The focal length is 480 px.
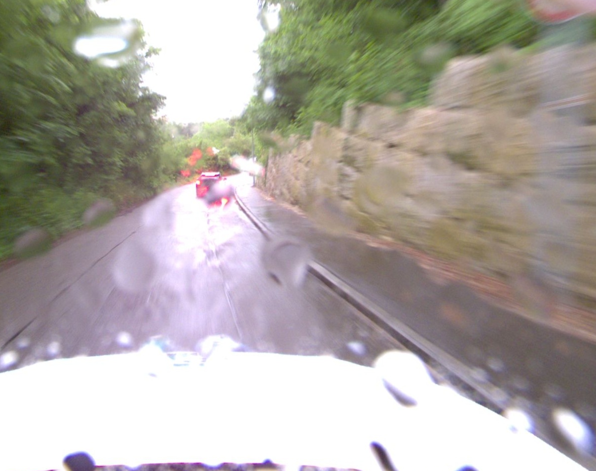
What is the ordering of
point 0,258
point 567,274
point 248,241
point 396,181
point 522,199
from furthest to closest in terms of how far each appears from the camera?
point 248,241, point 396,181, point 0,258, point 522,199, point 567,274

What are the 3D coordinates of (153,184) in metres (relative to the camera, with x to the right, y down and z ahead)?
(-8.89, -2.99, 28.39)

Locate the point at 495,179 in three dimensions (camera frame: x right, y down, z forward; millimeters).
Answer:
(2206, -688, 6314)

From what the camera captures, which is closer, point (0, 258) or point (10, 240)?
point (0, 258)

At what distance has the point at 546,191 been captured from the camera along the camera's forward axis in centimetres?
523

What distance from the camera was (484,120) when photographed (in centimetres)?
654

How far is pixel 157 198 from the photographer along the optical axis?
2641 cm

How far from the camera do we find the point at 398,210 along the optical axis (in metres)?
8.89

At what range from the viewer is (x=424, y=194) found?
798cm

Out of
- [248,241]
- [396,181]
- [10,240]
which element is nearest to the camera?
[10,240]

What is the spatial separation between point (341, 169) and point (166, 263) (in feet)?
16.7

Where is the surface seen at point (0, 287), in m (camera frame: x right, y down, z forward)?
(-3.90, 0.73, 5.78)

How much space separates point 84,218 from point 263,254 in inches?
246

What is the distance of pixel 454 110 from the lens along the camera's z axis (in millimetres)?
7159

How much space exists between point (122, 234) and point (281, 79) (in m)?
17.0

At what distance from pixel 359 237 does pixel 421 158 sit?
7.08ft

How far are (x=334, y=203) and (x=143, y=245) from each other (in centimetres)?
490

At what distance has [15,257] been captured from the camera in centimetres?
763

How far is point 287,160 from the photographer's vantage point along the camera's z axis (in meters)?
19.8

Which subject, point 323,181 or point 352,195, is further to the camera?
point 323,181

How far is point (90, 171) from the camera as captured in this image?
1579 cm

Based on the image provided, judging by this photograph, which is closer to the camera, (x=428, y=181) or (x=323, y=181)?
(x=428, y=181)

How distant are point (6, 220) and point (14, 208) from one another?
1.55 metres
